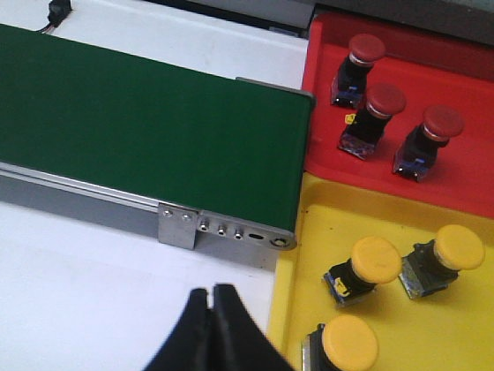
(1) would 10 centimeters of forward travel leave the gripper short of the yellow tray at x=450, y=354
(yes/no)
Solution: Yes
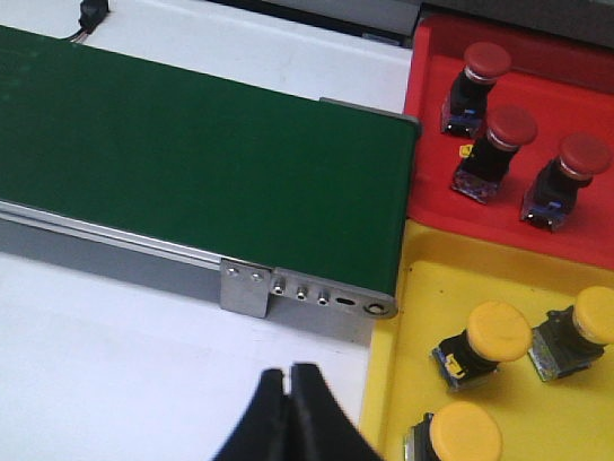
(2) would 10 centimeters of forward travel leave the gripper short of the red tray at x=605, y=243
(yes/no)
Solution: Yes
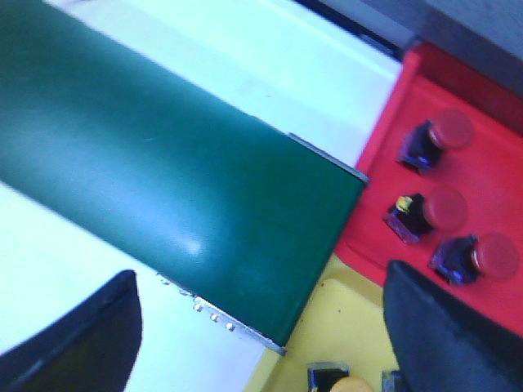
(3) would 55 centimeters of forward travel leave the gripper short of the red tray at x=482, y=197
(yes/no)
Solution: No
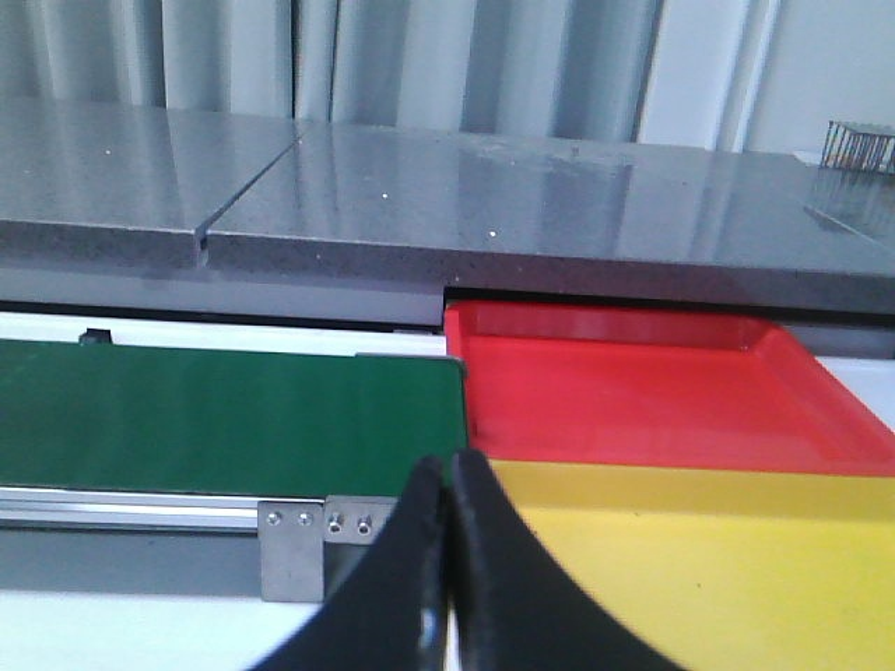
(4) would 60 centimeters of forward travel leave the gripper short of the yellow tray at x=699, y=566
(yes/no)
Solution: No
